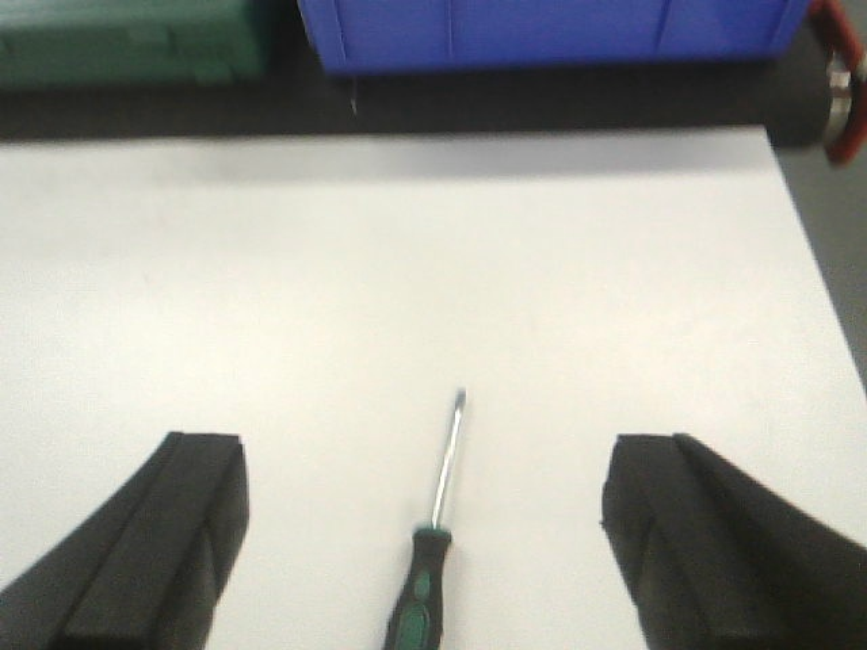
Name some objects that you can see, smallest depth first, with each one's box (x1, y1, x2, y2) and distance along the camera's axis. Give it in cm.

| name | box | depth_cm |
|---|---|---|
| green screwdriver | [383, 389, 466, 650] | 38.9 |
| blue plastic bin | [299, 0, 809, 74] | 60.8 |
| green plastic box | [0, 0, 280, 88] | 63.4 |

